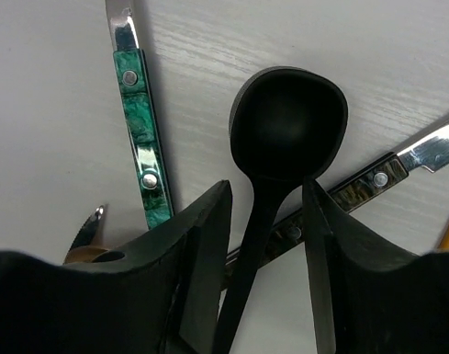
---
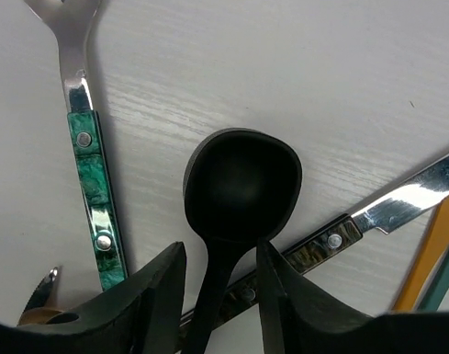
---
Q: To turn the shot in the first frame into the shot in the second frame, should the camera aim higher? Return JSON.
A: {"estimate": "yes"}
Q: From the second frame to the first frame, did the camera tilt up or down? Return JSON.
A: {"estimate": "down"}
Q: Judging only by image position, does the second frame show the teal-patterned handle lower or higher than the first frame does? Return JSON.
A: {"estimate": "lower"}
